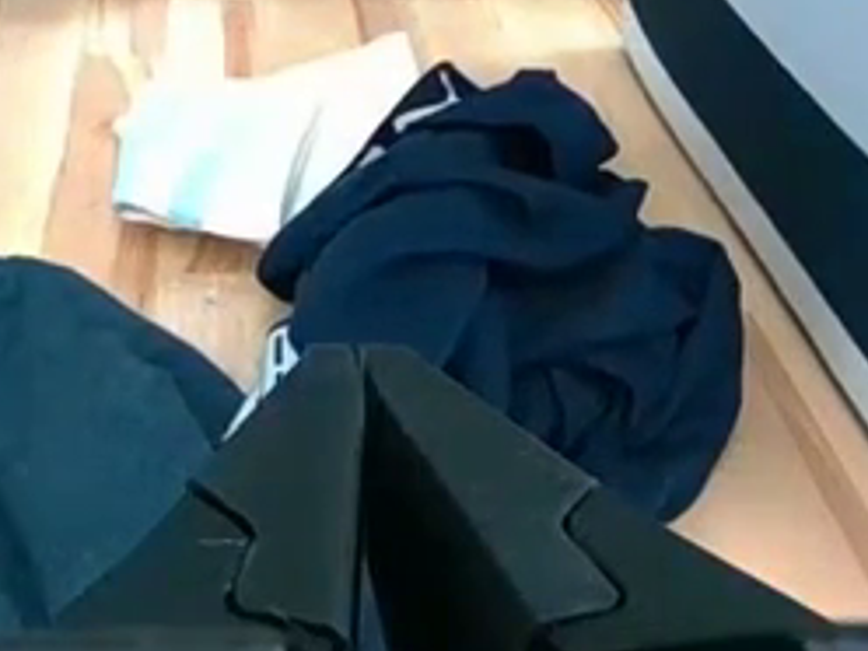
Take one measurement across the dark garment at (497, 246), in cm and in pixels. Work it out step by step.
True size ≈ 13.4 cm
Edges: (348, 176), (741, 361)
Size in the image = √((741 - 348)² + (361 - 176)²) = 434 px
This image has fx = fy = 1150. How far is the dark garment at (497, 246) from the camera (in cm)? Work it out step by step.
Depth = focal length × true size / size in the image = 1150 × 13.4 / 434 = 35.5 cm
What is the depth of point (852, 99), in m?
0.348
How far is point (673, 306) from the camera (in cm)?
34.4
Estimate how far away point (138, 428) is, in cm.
32.0
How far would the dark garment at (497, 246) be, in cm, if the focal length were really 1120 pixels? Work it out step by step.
Depth = focal length × true size / size in the image = 1120 × 13.4 / 434 = 34.6 cm
